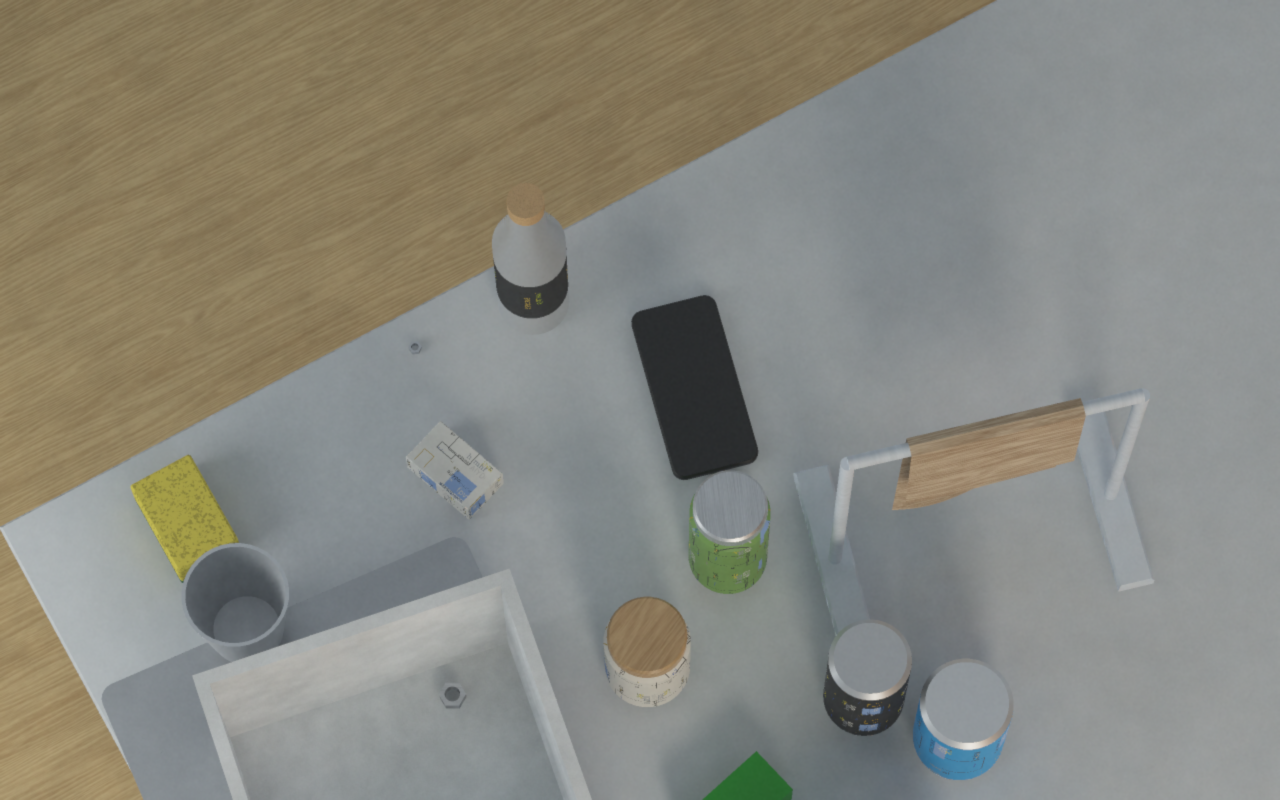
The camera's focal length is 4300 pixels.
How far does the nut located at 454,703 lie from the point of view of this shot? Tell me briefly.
Depth: 11.4 ft.
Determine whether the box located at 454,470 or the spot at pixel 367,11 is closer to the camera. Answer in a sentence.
The box located at 454,470 is nearer.
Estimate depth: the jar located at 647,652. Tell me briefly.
Around 11.2 ft.
